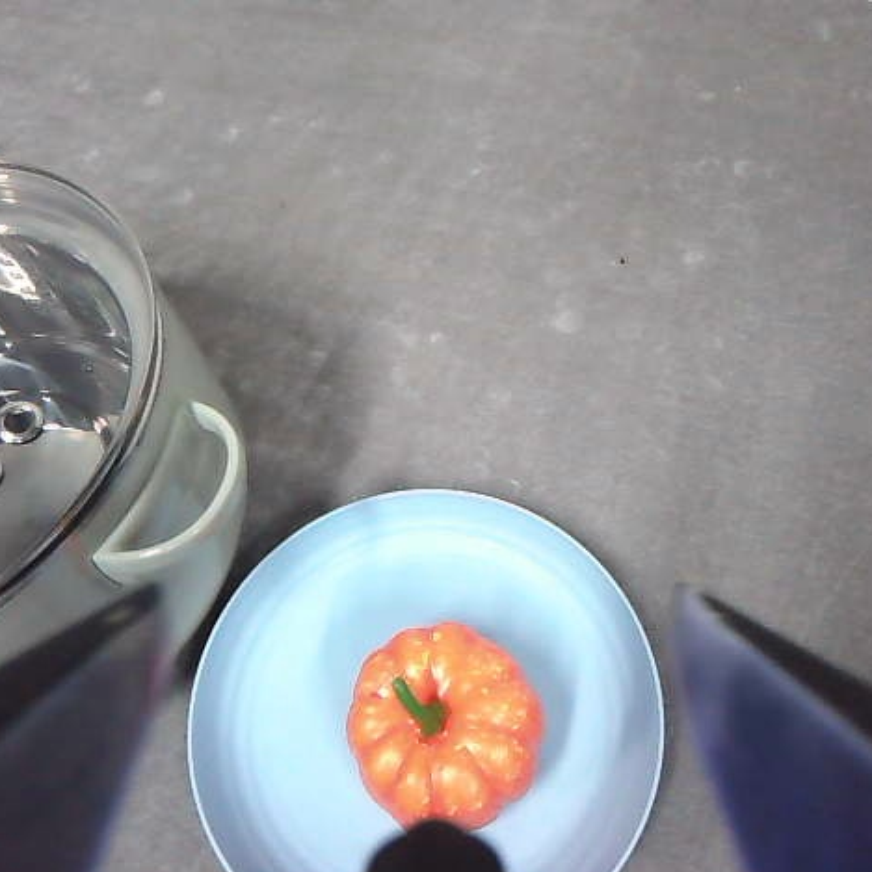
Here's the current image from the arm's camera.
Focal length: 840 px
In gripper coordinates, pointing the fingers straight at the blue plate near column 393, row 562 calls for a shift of 1.3cm left and 12.9cm down.
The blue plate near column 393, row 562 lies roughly 27.6cm from the fingertips.
